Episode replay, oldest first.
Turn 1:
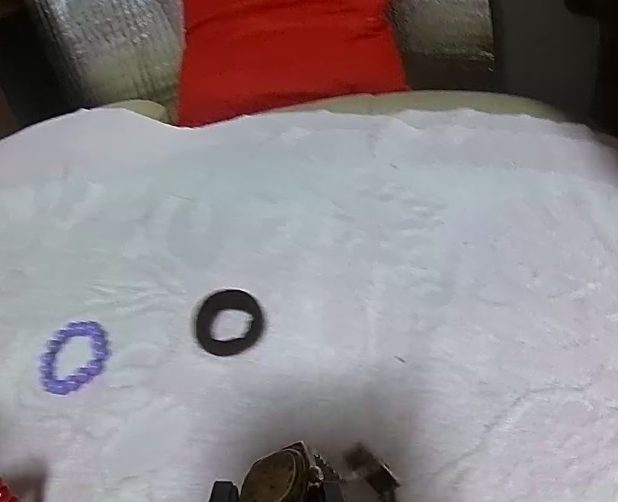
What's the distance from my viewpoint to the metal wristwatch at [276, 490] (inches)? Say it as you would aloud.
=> Four inches.
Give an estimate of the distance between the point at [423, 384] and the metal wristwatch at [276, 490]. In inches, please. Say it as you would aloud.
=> Five inches.
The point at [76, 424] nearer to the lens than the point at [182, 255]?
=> Yep.
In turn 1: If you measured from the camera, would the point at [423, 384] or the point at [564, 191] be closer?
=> The point at [423, 384].
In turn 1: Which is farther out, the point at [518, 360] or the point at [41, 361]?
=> The point at [41, 361].
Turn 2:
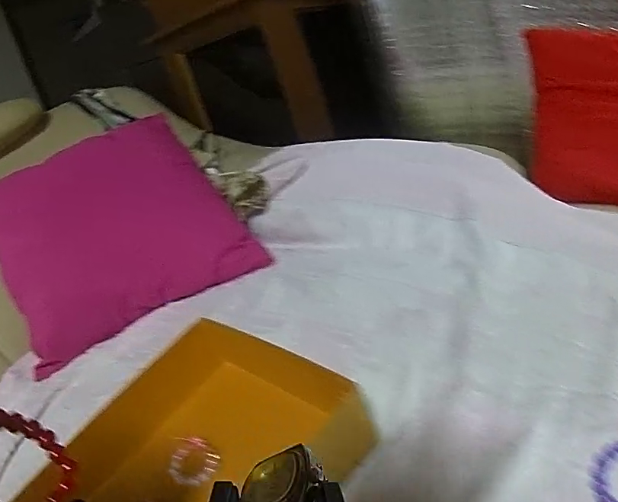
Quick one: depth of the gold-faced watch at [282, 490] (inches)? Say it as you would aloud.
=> Four inches.
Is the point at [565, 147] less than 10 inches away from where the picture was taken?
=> Nope.
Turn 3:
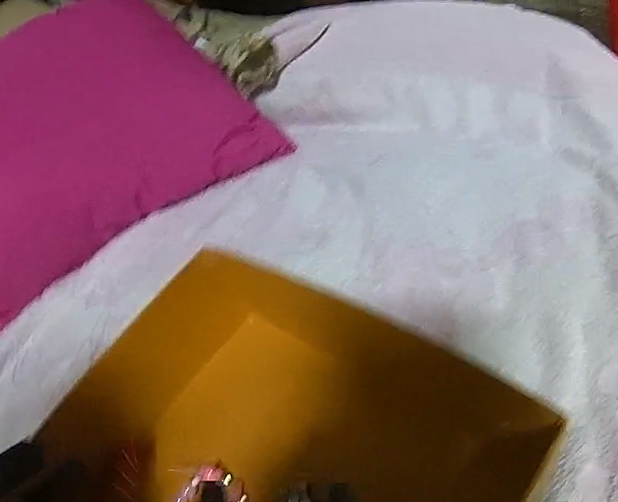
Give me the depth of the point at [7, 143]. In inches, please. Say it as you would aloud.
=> Seventeen inches.
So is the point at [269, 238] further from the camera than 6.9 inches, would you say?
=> Yep.
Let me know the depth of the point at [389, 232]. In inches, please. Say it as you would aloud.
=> Thirteen inches.
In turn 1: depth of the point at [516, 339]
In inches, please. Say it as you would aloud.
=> Nine inches.
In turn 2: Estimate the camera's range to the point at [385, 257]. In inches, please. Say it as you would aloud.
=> Twenty-four inches.
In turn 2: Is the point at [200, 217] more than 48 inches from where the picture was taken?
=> Nope.
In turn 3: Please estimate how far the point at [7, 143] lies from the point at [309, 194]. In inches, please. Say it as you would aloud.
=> Thirteen inches.
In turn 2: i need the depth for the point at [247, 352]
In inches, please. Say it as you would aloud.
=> Sixteen inches.
